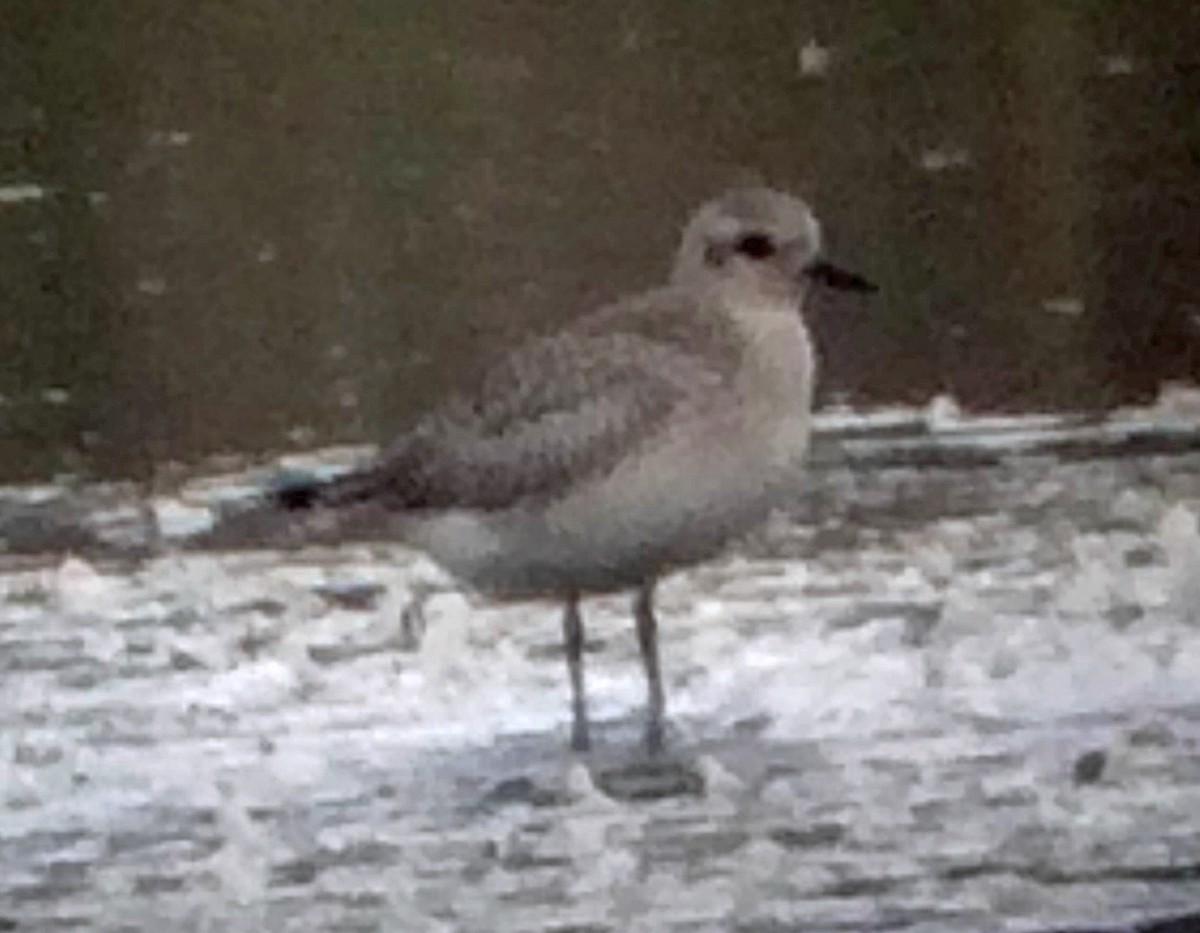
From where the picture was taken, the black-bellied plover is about 5.9 feet away.
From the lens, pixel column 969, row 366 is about 7.5 feet away.
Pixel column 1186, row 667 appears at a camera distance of 6.0 feet.
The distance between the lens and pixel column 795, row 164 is 7.6 feet.
